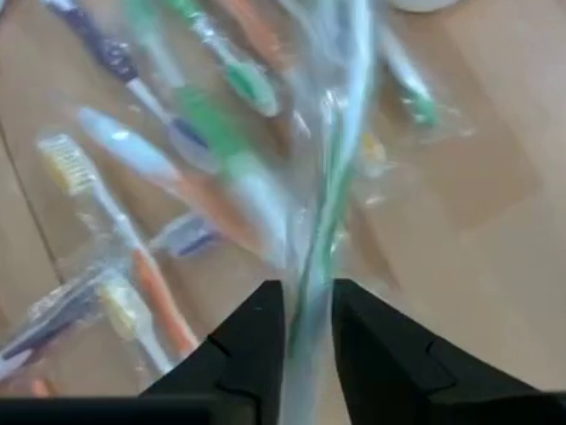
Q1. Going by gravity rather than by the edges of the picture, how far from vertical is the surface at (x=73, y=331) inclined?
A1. 90°.

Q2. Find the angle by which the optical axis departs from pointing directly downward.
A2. 12°.

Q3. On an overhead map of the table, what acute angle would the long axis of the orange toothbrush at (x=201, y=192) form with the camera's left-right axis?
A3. 35°.

